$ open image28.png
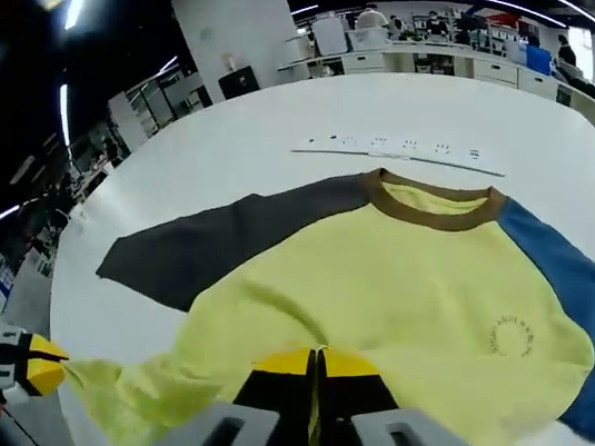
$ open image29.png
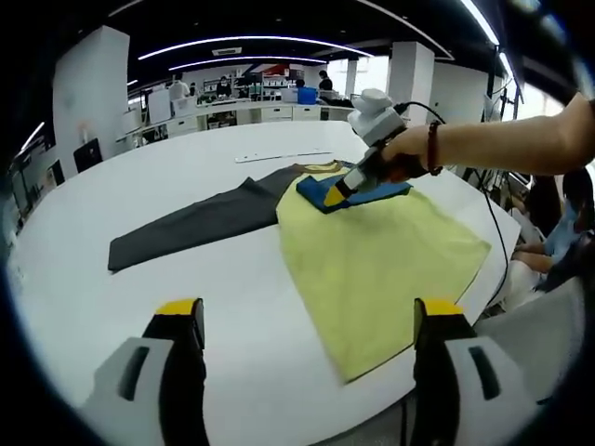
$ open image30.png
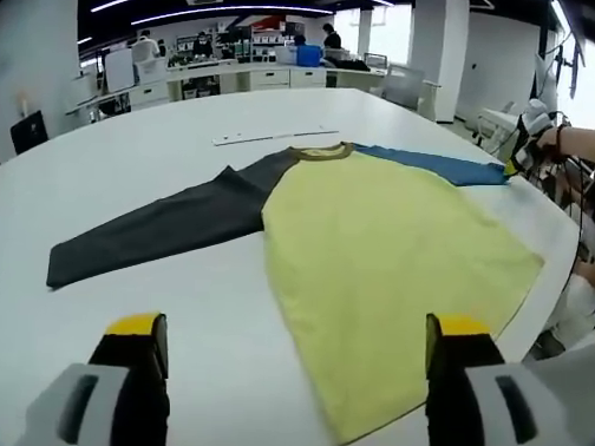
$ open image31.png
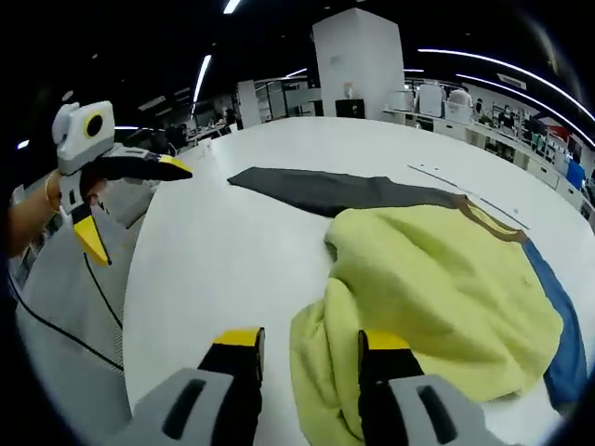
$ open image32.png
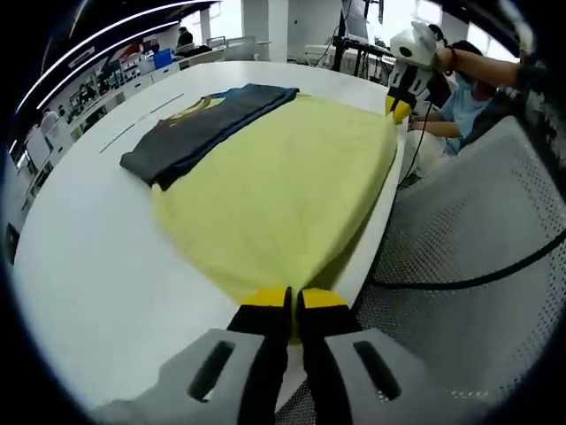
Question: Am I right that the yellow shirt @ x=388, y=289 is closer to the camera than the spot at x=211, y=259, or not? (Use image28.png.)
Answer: yes

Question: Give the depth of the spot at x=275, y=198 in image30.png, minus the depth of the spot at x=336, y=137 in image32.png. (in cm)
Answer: 9.7 cm

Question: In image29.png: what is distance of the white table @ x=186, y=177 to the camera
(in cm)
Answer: 42.4 cm

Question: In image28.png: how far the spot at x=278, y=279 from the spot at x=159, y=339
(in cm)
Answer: 13.2 cm

